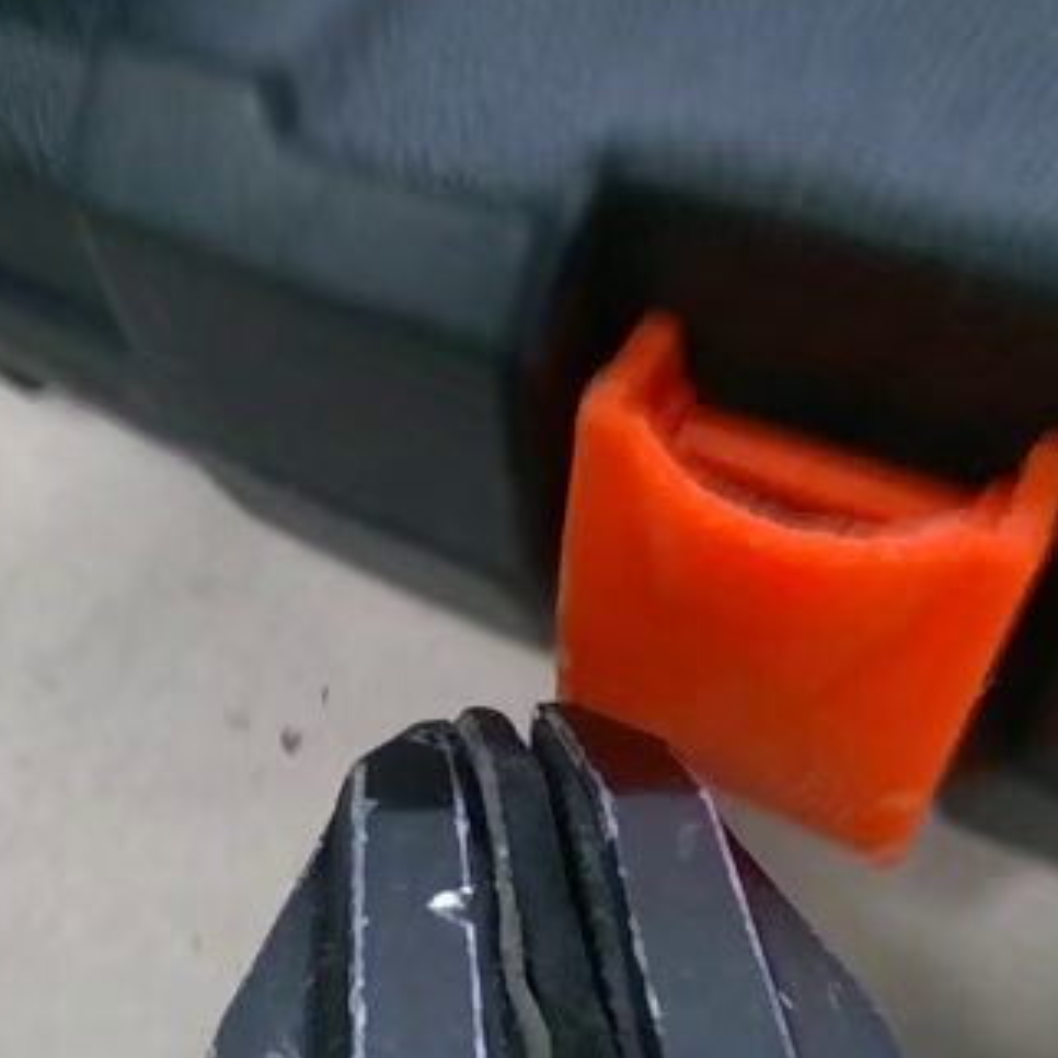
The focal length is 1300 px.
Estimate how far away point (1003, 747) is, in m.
0.087
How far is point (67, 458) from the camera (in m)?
0.154
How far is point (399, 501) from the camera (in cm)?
10.4
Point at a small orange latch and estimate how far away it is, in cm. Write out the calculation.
Position in the image: (793, 606)
Opposite edges: (577, 467), (996, 656)
Size in the image = √((996 − 577)² + (656 − 467)²) = 460 px
Real size ≈ 2.7 cm
Distance = focal length × real size / size in the image = 1300 × 2.7 / 460 = 7.6 cm
